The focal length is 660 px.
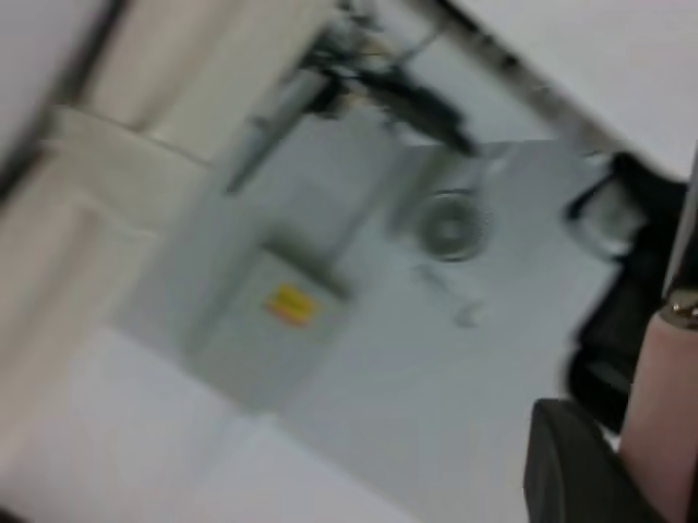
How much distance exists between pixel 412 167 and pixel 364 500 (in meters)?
1.44

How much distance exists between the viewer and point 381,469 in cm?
286.1

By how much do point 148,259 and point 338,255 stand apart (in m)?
2.00

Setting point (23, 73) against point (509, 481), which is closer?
point (23, 73)

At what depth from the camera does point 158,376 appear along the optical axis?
9.281 feet

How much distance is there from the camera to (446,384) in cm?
281.5

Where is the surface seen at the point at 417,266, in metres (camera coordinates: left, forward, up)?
(-0.308, 2.760, 0.003)

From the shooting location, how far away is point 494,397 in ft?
9.24

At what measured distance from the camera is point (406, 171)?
8.903 ft

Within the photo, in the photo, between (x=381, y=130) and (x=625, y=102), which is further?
(x=381, y=130)

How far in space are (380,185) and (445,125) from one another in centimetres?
120.6

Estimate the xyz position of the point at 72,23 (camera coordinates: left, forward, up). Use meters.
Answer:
(0.245, 0.606, 0.221)

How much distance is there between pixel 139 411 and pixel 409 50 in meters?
2.15

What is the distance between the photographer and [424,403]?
111.31 inches

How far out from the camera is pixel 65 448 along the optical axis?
112.43 inches

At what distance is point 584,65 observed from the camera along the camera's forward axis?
0.58 m

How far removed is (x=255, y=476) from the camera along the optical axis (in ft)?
9.41

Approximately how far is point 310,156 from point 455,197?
2.142ft

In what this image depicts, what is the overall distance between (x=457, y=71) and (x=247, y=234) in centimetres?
170.4

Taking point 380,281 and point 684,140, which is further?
point 380,281

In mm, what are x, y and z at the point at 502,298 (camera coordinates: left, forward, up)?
(-659, 2755, -128)
